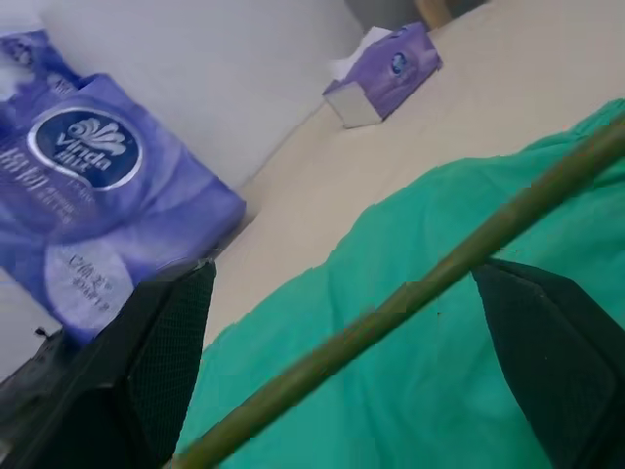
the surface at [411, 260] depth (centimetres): 18
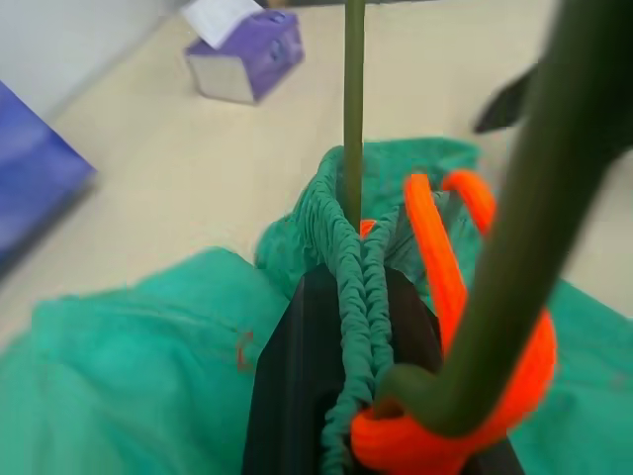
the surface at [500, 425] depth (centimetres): 5
